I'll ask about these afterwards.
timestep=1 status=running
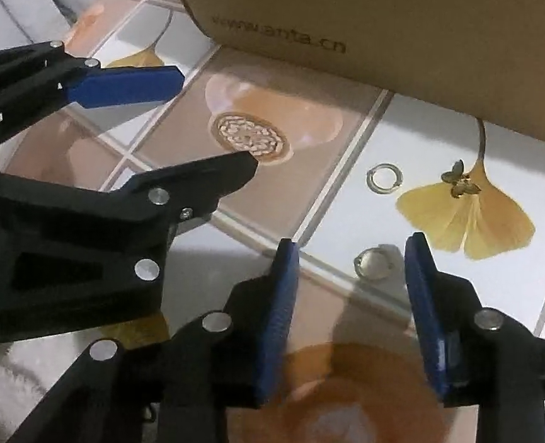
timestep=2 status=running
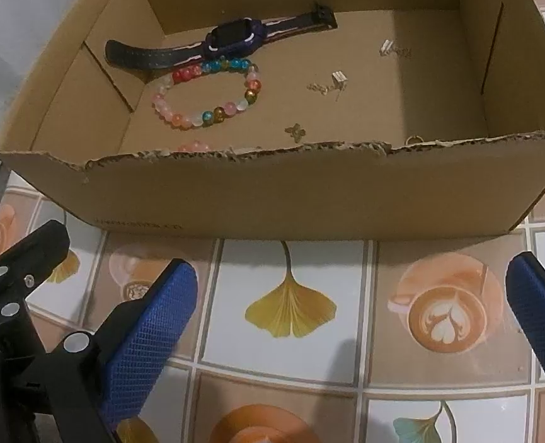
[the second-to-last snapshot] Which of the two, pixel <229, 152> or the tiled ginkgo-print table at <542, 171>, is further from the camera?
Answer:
Pixel <229, 152>.
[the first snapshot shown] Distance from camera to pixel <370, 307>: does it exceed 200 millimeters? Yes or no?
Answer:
No.
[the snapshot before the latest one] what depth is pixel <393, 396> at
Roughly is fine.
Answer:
105 millimeters.
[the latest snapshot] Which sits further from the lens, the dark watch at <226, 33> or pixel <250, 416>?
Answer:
The dark watch at <226, 33>.
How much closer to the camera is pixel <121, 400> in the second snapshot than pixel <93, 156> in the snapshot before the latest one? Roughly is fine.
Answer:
99 millimeters.
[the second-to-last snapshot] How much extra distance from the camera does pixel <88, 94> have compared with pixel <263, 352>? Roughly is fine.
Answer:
65 millimeters.
